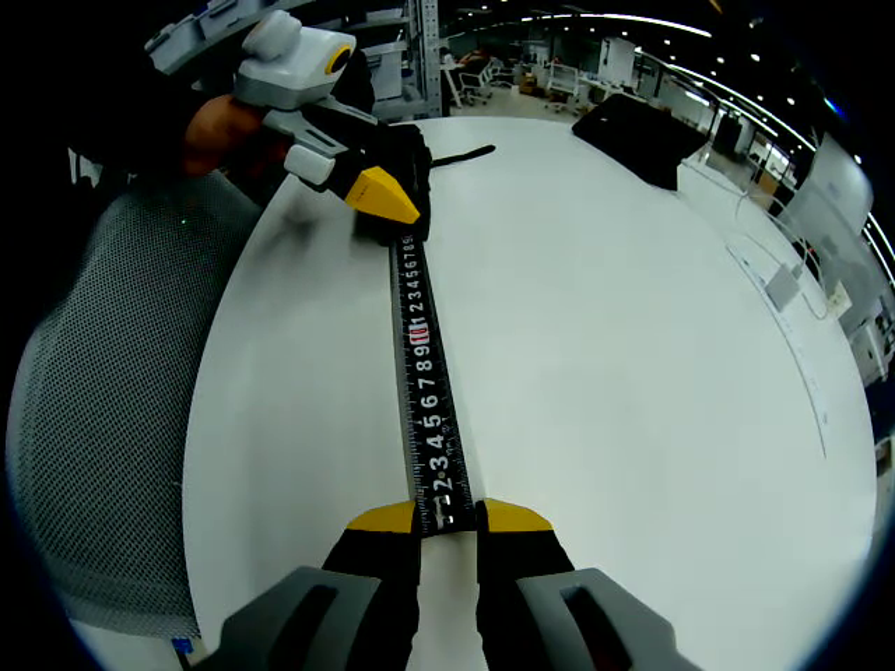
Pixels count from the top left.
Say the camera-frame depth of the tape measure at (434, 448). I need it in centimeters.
~12.1 centimeters
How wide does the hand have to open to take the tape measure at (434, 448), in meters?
~0.025 meters
